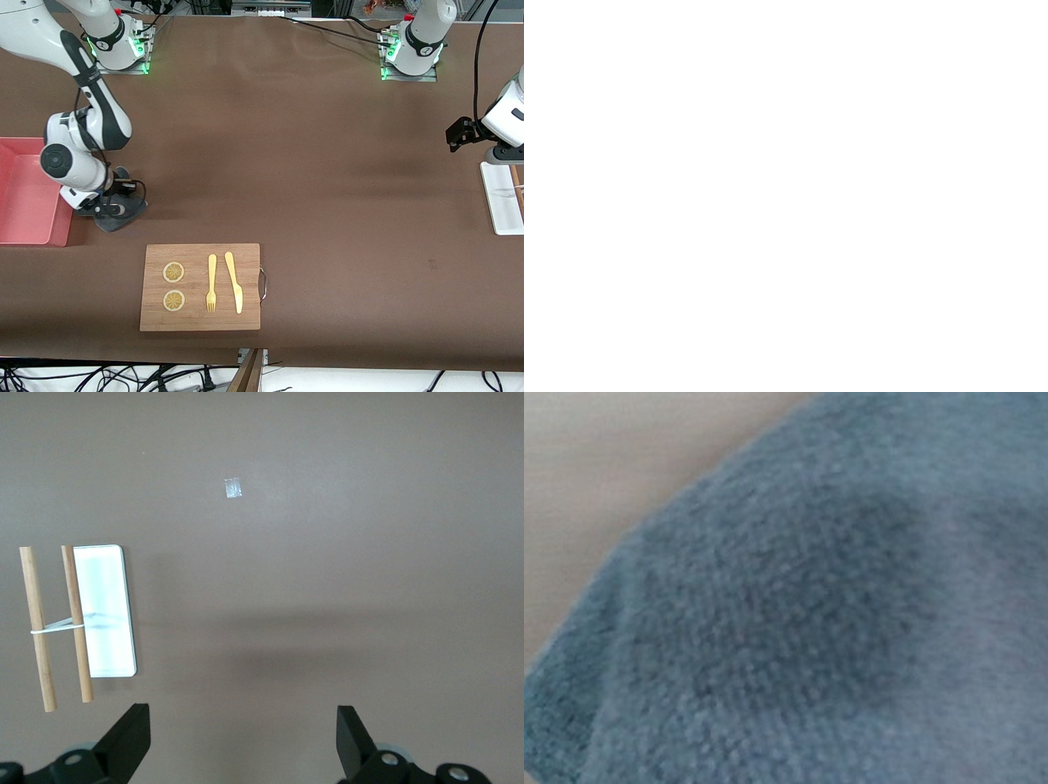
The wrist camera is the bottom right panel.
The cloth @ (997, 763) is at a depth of 115 mm.
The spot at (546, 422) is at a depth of 153 mm.
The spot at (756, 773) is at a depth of 99 mm.
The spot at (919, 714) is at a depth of 111 mm.
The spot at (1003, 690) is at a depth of 122 mm.
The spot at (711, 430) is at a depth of 151 mm.
